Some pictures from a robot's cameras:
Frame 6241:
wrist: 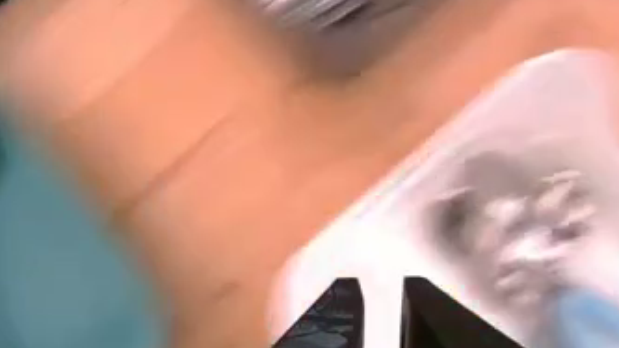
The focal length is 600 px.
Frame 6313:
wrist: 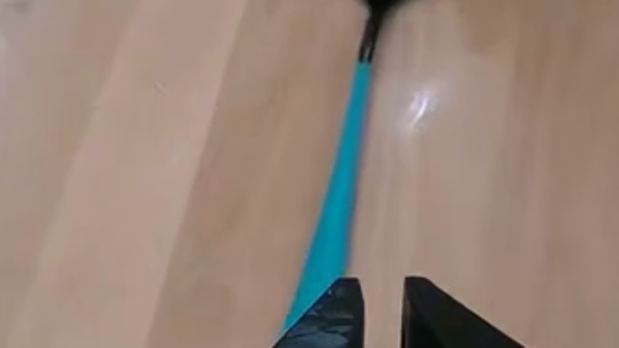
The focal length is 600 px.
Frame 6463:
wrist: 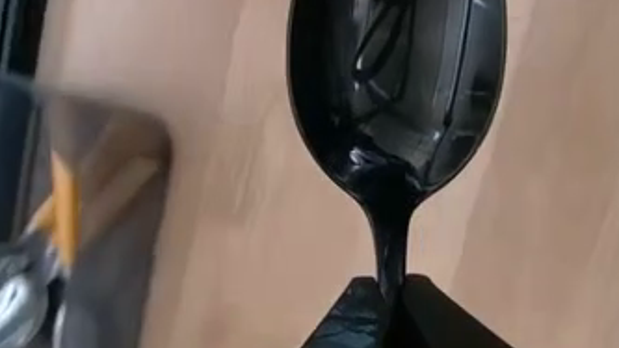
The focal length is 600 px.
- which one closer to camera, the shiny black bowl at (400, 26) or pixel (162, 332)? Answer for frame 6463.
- The shiny black bowl at (400, 26).
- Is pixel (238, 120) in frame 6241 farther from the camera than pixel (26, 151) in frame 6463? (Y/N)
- N.
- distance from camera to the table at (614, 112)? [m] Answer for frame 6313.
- 0.169 m.
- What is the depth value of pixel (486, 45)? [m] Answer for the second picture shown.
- 0.190 m.
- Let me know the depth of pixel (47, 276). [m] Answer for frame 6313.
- 0.193 m.
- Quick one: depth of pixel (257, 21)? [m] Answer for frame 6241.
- 0.294 m.
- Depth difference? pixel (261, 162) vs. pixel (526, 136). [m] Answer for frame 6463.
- 0.069 m.
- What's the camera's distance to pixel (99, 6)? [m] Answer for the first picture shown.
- 0.299 m.
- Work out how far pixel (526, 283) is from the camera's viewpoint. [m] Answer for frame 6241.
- 0.256 m.
